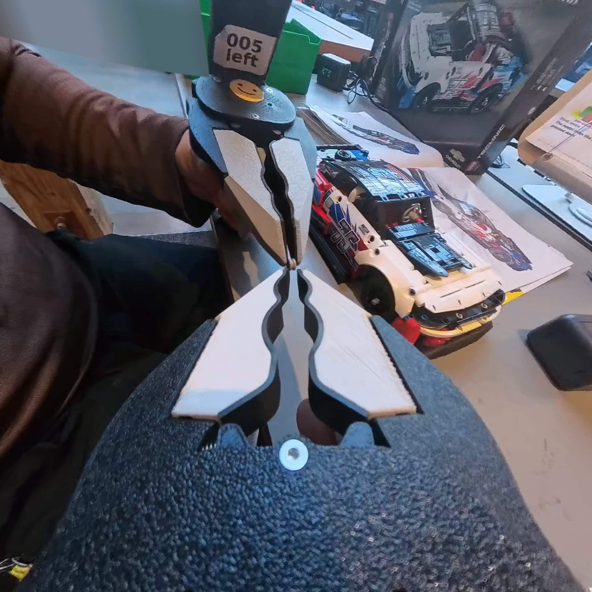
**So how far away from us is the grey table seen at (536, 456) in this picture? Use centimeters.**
Somewhere near 19.2 centimeters.

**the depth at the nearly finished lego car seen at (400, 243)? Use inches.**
9.1 inches or so.

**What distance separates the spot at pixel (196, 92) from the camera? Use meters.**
It's 0.170 meters away.

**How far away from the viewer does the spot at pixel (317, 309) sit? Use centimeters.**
Its depth is about 10.1 centimeters.

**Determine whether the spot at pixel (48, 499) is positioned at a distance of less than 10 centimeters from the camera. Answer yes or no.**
no

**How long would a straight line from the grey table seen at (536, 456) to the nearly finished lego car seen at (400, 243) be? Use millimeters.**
Roughly 199 millimeters.

